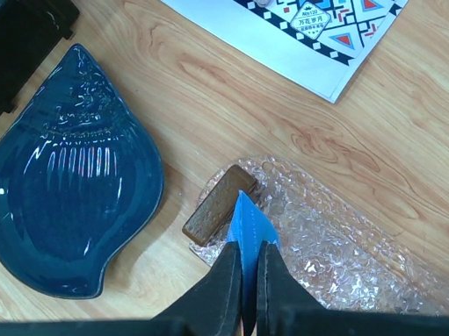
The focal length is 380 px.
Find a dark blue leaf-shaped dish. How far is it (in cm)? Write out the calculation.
Pixel: (72, 188)
Edges: (9, 270), (129, 111)
Span in pixels = sqrt((129 - 9)^2 + (270 - 111)^2) = 199 px
Physical span: about 16.7 cm
Depth = focal length * physical span / span in pixels = 380 * 16.7 / 199 = 31.9 cm
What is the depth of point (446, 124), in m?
0.33
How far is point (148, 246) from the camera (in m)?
0.34
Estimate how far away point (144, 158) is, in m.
0.32
